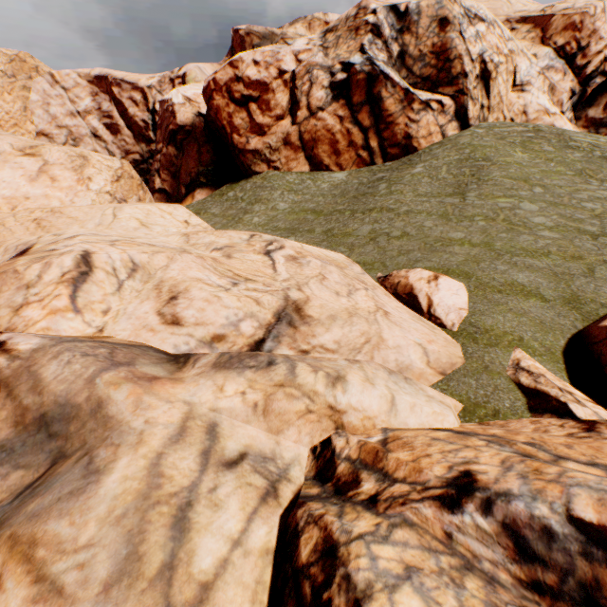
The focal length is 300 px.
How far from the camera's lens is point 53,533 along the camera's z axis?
10.7ft

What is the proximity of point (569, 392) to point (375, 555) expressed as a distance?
676cm

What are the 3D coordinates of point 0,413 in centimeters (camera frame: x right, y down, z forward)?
(-463, 169, 463)

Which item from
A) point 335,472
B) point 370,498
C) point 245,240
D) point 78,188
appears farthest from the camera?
point 78,188

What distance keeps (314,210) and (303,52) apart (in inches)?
713

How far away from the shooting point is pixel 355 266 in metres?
14.4

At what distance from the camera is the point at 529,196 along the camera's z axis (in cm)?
1731

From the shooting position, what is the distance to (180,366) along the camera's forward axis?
661 centimetres

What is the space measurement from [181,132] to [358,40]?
2101 centimetres

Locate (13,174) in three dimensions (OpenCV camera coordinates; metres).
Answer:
(-19.69, -8.73, 20.62)

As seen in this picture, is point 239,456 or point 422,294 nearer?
point 239,456

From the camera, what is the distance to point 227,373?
20.2ft

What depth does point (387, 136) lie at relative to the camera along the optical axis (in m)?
29.0

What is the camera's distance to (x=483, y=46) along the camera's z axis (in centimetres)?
2886

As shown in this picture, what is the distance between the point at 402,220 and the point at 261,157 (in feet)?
62.4

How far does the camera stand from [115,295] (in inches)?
335

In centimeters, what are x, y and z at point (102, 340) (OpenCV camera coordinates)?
(-440, 82, 665)

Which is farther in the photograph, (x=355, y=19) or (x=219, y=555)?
(x=355, y=19)

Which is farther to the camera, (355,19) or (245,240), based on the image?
(355,19)

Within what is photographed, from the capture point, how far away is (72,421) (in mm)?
4742

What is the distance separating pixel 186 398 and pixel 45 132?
6381 cm

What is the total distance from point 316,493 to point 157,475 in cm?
217

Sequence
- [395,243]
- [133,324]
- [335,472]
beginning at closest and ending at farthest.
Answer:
[335,472], [133,324], [395,243]
